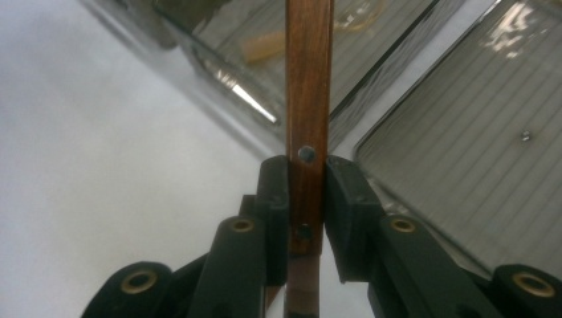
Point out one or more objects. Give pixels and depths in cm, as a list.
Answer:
- knife (308, 80): 7.9 cm

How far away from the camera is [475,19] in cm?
25.6

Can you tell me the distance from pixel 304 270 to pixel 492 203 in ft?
0.609

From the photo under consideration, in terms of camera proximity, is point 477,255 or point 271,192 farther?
point 477,255

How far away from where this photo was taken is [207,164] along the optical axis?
238mm

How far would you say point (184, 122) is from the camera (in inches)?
9.95

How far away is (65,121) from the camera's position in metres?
0.265

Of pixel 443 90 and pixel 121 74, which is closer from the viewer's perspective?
pixel 443 90

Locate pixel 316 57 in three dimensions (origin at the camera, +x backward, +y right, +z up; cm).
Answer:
(-7.8, 1.0, 2.8)

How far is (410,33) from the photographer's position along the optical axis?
0.171 meters

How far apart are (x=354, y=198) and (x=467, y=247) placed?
17.6cm

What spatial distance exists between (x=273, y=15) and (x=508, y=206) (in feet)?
0.831

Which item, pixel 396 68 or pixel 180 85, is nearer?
pixel 396 68

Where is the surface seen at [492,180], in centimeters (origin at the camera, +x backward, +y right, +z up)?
(-21.0, 15.6, -1.6)

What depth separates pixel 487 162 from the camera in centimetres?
21.5

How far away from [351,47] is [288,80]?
20.5 centimetres

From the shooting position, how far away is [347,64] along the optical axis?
0.253 m

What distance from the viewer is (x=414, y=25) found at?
17.1 centimetres
